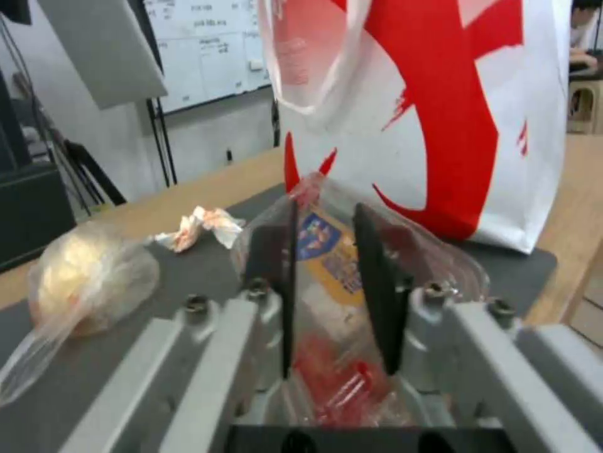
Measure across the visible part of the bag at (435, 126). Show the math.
Physical size ≈ 29.1 cm
Edge pixels: (281, 126), (564, 126)
Apparent size = 564 − 281 = 283 px
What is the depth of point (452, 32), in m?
0.219
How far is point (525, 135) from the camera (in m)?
0.235
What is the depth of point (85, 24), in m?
1.387
